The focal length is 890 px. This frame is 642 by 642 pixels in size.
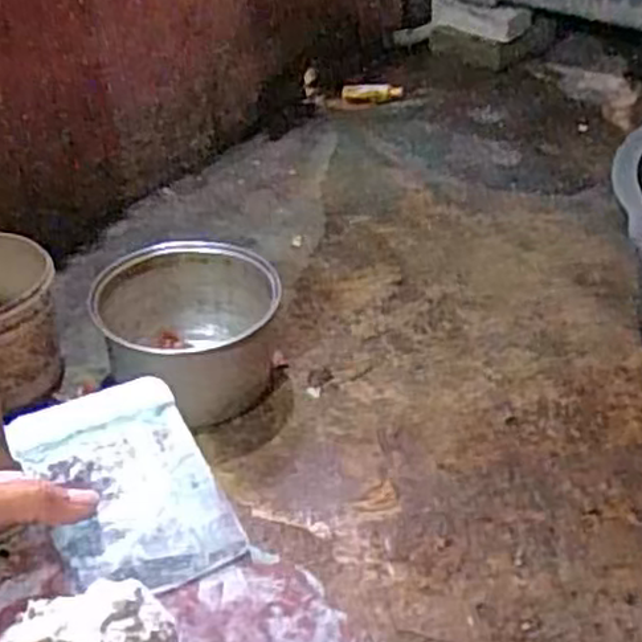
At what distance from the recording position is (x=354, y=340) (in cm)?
131.3

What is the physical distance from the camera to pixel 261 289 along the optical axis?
1.24 m

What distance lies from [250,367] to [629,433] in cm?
51.3

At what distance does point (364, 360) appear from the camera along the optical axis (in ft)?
4.19

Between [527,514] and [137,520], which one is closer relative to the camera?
[137,520]

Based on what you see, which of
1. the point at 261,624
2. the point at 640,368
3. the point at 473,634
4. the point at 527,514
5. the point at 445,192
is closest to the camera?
the point at 261,624

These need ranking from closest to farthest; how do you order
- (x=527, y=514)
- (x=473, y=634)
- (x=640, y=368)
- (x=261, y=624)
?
(x=261, y=624), (x=473, y=634), (x=527, y=514), (x=640, y=368)

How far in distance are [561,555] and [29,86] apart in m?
1.09

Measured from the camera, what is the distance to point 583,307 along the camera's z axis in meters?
1.38

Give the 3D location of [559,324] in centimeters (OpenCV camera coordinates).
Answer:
(35.6, 0.6, 135.1)

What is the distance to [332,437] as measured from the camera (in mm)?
1159

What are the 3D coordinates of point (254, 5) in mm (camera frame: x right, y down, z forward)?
(-140, -667, 1881)

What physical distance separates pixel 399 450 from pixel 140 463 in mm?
743

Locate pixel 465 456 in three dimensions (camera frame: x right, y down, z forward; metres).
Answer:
(0.180, 0.168, 1.126)

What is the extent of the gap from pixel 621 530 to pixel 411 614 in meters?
0.28

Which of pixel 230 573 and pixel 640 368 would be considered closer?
pixel 230 573

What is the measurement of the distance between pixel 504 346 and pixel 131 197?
755 millimetres

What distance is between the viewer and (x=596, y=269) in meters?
1.43

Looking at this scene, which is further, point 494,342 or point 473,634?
point 494,342

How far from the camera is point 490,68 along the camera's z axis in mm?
2092

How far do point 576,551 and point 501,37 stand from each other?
1.37m

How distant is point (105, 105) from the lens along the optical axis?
1.54 m

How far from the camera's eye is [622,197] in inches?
44.98
